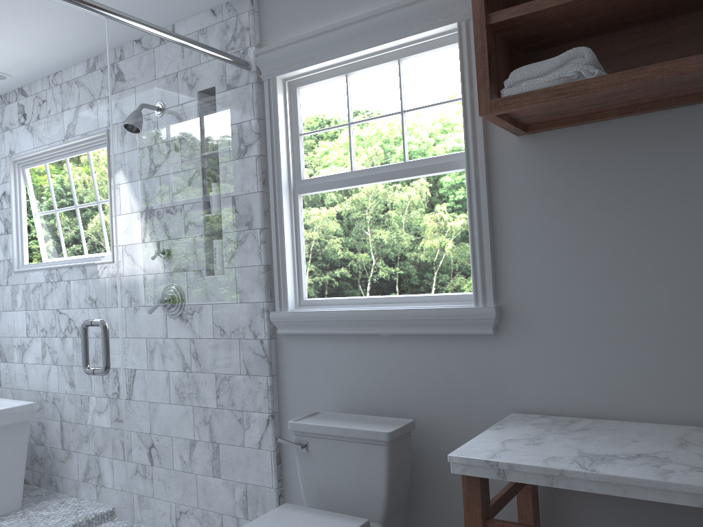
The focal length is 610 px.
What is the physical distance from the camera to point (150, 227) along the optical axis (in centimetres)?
549

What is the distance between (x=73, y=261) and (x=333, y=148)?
1089 cm

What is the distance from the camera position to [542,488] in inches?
80.6

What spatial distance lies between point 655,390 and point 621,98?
88 cm

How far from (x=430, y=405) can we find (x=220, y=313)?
3.35m

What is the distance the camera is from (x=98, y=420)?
4741 millimetres

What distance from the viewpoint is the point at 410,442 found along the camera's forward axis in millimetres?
2196

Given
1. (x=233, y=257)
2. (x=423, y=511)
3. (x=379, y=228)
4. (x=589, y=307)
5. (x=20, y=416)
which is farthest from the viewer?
(x=379, y=228)

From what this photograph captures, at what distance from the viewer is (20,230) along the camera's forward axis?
5600 millimetres

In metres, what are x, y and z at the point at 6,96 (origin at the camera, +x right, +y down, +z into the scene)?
(-3.46, -1.68, 6.10)

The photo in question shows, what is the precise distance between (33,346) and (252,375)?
183 cm

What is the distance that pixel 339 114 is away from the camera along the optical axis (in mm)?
15795

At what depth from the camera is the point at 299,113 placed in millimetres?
2699

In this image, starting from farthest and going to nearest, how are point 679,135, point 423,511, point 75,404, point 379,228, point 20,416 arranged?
point 379,228 > point 75,404 > point 20,416 > point 423,511 > point 679,135

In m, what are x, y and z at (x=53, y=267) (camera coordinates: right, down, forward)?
(-2.60, 0.03, 5.31)

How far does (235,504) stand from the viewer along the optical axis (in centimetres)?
478

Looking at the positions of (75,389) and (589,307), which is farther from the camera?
(75,389)

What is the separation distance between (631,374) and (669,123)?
773 mm

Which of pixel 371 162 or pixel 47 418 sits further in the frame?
pixel 371 162

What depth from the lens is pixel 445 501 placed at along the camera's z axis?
2242 millimetres

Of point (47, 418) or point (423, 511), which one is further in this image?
point (47, 418)

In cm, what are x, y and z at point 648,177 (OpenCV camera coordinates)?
(91, -26, 186)

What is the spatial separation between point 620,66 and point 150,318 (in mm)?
4204
